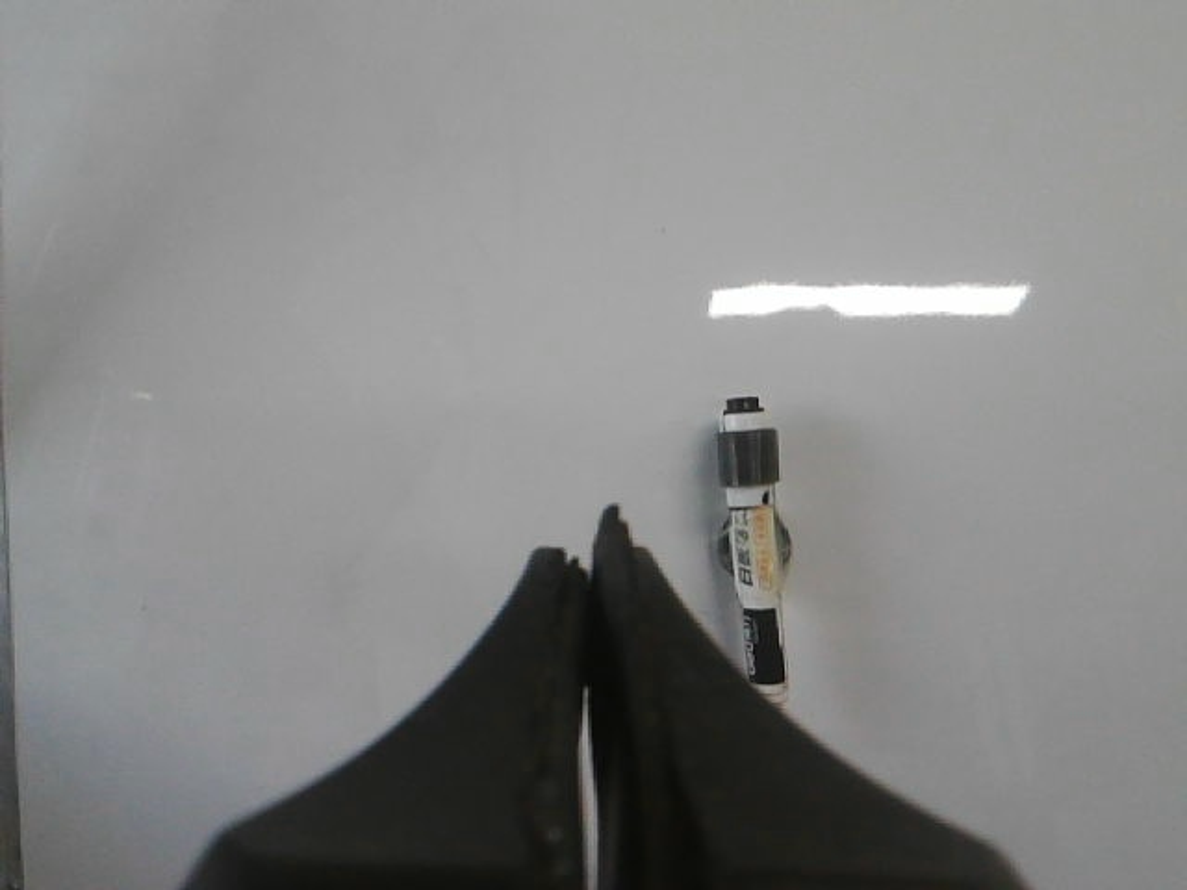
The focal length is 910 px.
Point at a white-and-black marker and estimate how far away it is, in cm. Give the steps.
Position in the image: (755, 542)
Opposite edges: (720, 551), (789, 550)
Apparent size = √((789 - 720)² + (551 - 550)²) = 69 px
Actual size ≈ 2.7 cm
Depth = focal length × actual size / apparent size = 910 × 2.7 / 69 = 35.6 cm
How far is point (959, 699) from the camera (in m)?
0.367
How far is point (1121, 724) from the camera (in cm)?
36.2
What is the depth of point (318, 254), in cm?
38.6
